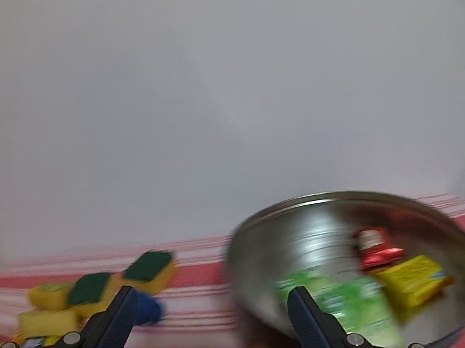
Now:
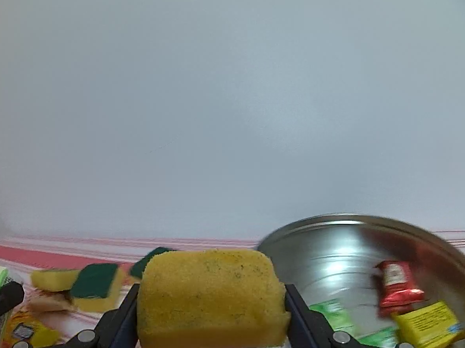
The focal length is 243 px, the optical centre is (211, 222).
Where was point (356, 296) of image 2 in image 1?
[337, 265]
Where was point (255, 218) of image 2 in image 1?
[233, 213]
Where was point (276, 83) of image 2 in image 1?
[235, 86]
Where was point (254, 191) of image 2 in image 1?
[228, 188]
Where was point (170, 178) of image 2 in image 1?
[149, 187]
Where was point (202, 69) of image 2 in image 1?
[167, 84]
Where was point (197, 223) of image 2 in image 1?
[179, 226]
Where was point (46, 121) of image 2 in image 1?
[29, 149]
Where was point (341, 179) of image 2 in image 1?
[307, 165]
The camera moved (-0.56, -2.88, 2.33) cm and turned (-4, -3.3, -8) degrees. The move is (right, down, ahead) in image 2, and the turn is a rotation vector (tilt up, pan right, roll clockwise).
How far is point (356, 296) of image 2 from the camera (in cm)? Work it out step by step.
In image 1: (337, 265)
Lens distortion: too large to triangulate
Depth by eye ≈ 23.3 cm
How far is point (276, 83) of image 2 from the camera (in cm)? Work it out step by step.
In image 1: (235, 86)
Lens distortion: too large to triangulate
Depth by eye ≈ 28.1 cm
